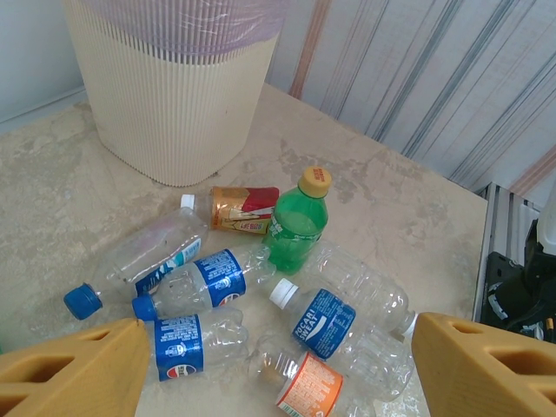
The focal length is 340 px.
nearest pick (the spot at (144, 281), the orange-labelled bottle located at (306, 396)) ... orange-labelled bottle located at (306, 396)
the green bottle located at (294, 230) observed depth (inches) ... 14.5
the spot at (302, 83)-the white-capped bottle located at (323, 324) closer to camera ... white-capped bottle located at (323, 324)
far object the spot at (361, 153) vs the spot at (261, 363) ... spot at (361, 153)
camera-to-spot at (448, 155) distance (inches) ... 28.3
